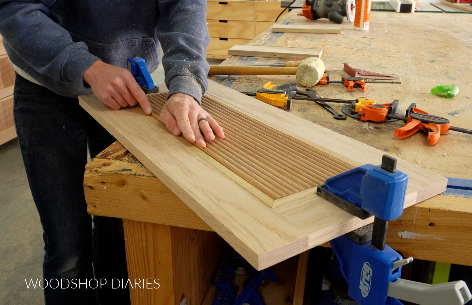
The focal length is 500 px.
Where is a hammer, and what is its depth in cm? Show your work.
Location: (301, 71)
Endpoints: (210, 69), (323, 71)
Size in the image = sqrt((323 - 210)**2 + (71 - 69)**2) = 113 px
Real size ~ 32.7 cm
Distance = focal length * real size / size in the image = 500 * 32.7 / 113 = 144.7 cm
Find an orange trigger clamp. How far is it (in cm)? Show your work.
Location: (423, 125)
Endpoints: (395, 130), (449, 127)
Size in the image = sqrt((449 - 395)**2 + (130 - 127)**2) = 54 px
Real size ~ 12.6 cm
Distance = focal length * real size / size in the image = 500 * 12.6 / 54 = 116.7 cm
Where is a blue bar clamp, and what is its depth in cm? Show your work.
Location: (141, 74)
Endpoints: (130, 57), (153, 92)
Size in the image = sqrt((153 - 130)**2 + (92 - 57)**2) = 42 px
Real size ~ 10.9 cm
Distance = focal length * real size / size in the image = 500 * 10.9 / 42 = 129.8 cm
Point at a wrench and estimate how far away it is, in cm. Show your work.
Location: (321, 103)
Endpoints: (297, 90), (345, 119)
Size in the image = sqrt((345 - 297)**2 + (119 - 90)**2) = 56 px
Real size ~ 14.9 cm
Distance = focal length * real size / size in the image = 500 * 14.9 / 56 = 133.0 cm
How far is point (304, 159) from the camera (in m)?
1.020
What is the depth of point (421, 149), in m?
1.109
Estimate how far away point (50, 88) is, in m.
1.248
